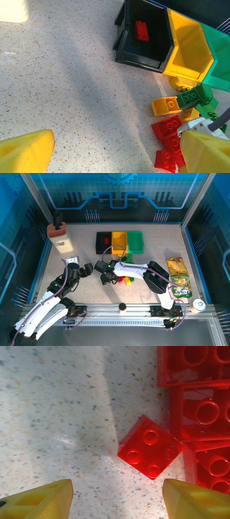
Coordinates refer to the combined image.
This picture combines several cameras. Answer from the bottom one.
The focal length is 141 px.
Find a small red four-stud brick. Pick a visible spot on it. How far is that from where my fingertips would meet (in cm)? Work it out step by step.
Where the fingertips would meet: at (117, 486), depth ≈ 9.3 cm
Small red four-stud brick: at (151, 446), depth ≈ 8.8 cm
Ahead = object depth - fingertip depth = 8.8 - 9.3 = -0.5 cm
Right of the fingertips ≈ 2.1 cm
Down from the fingertips ≈ -2.7 cm
Distance = √(ahead² + right² + down²) = √((-0.5)² + 2.1² + (-2.7)²) = 3.5 cm
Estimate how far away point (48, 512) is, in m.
0.062
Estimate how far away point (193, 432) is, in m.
0.087
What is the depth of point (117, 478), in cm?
11.9
